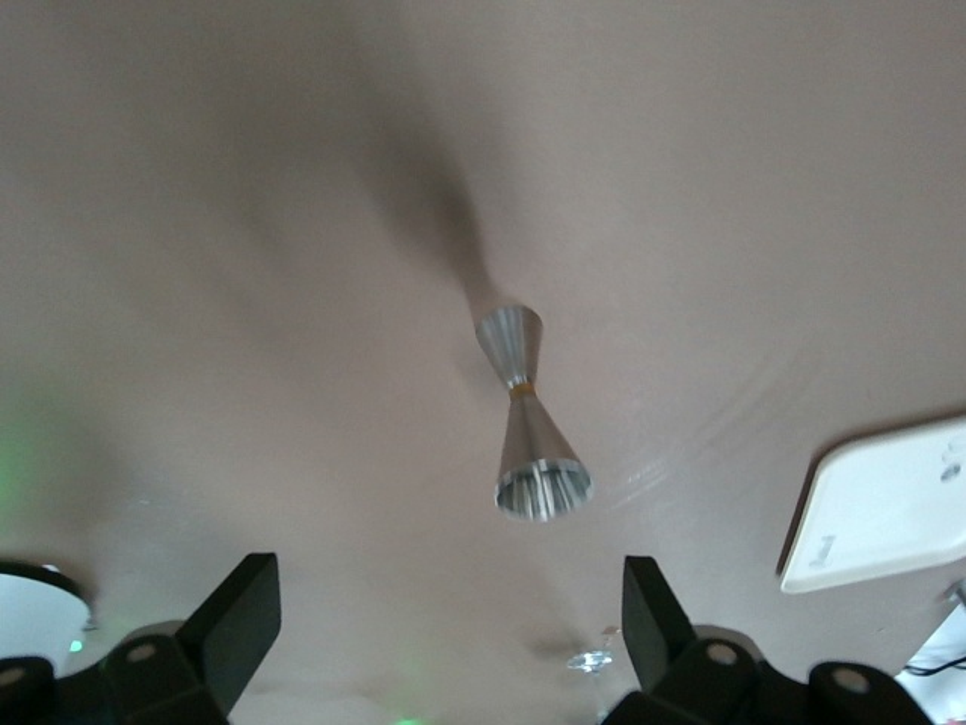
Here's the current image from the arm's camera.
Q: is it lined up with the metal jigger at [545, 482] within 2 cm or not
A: no
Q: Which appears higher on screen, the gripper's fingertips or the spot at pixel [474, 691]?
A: the gripper's fingertips
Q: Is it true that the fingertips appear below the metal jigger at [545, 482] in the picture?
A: yes
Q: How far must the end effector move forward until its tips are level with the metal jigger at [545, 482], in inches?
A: 4.6 in
